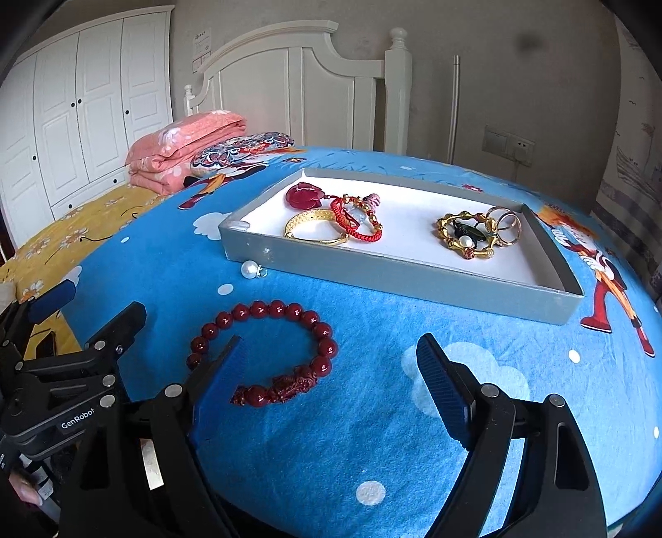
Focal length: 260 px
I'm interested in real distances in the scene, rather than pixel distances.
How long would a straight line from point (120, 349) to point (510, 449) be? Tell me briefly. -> Looks like 0.210 m.
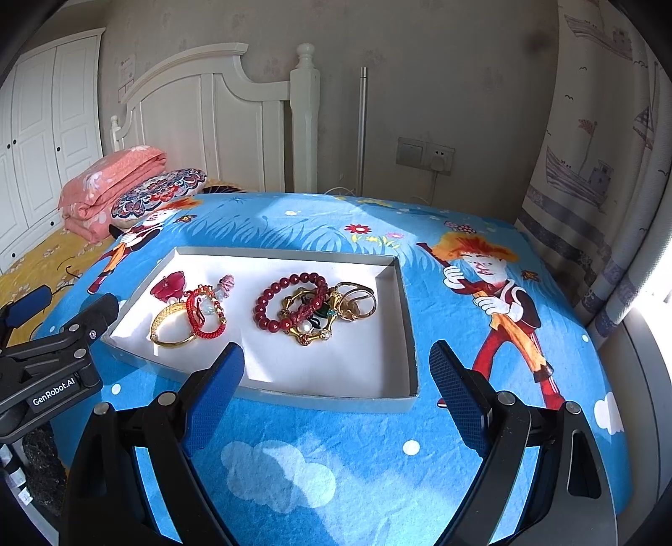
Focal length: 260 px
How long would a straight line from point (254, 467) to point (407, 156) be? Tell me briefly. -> Looks like 0.815 m.
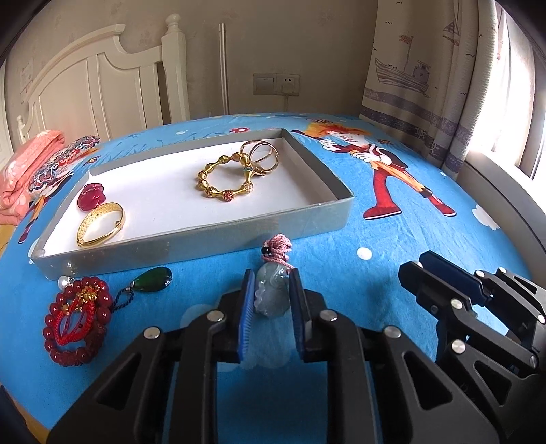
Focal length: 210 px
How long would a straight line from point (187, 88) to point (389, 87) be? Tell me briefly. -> Looks like 0.716 m.
